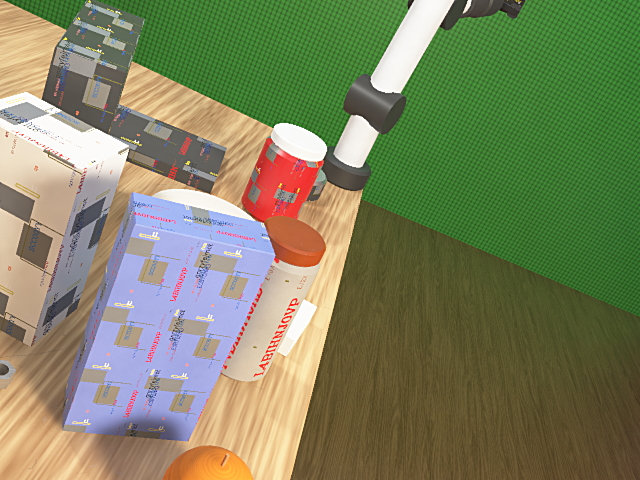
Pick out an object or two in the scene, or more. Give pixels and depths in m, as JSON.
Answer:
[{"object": "book", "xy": [168, 149], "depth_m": 0.909}]

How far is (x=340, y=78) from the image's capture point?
128.21 inches

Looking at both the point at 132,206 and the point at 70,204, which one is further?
the point at 70,204

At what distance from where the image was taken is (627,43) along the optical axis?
10.273 ft

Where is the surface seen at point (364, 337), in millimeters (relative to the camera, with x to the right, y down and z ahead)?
(157, 343, 2465)

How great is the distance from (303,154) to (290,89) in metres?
2.526

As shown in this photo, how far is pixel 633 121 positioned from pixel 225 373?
3.177 m

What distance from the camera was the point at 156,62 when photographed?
3.258 metres

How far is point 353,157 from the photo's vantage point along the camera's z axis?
42.73 inches

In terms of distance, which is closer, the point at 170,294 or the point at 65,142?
the point at 170,294

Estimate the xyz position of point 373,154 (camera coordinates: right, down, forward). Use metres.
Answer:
(0.262, -0.418, 3.421)

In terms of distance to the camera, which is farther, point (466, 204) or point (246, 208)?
point (466, 204)

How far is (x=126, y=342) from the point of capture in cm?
46.5

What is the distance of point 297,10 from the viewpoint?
3.124 m

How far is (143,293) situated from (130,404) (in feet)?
0.327

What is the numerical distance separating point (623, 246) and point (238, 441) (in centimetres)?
344.6

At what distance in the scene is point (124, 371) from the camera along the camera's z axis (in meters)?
0.479

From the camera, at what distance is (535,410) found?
2.533 m
